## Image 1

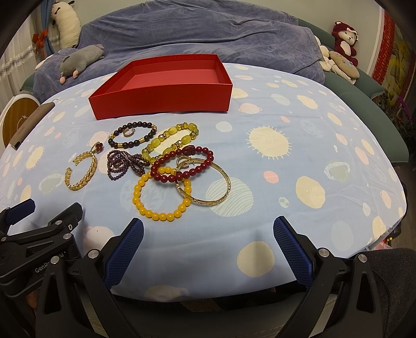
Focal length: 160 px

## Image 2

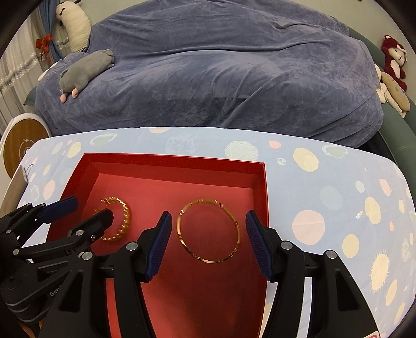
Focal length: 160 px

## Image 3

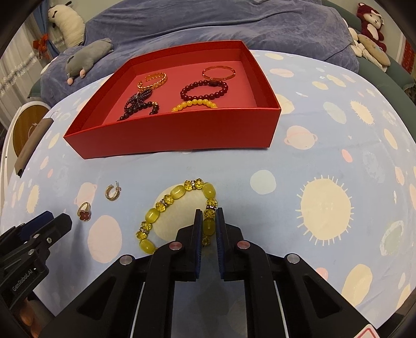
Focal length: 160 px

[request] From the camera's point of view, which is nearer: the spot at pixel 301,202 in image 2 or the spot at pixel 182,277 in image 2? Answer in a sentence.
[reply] The spot at pixel 182,277 in image 2 is the nearer one.
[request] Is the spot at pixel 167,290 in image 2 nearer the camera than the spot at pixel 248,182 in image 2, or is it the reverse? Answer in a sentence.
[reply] Pretty sure it's the spot at pixel 167,290 in image 2.
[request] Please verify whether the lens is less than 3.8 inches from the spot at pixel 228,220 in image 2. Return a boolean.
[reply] false
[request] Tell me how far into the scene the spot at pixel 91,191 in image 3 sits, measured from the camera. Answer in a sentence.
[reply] The camera is 6.0 inches from the spot at pixel 91,191 in image 3.
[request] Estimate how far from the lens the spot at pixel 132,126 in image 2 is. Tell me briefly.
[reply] About 28.0 inches from the camera.
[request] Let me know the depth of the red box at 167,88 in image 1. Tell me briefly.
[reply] Looks like 8.1 inches.
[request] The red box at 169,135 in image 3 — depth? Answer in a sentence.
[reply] It's about 5.5 inches away.
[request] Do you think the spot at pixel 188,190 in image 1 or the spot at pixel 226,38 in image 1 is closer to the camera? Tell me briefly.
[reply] The spot at pixel 188,190 in image 1, I think.
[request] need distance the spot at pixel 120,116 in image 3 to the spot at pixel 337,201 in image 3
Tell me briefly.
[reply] 11.9 inches or so.
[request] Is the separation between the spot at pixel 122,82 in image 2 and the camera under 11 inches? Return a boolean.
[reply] false
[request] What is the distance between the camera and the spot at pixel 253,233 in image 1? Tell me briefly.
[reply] Close to 5.5 inches.
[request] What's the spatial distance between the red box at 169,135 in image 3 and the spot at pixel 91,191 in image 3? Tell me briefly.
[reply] Straight line: 4.6 inches.
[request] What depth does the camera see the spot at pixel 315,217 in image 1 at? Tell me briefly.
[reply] Somewhere near 5.9 inches.
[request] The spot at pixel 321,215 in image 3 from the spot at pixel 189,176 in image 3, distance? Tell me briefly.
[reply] roughly 5.1 inches
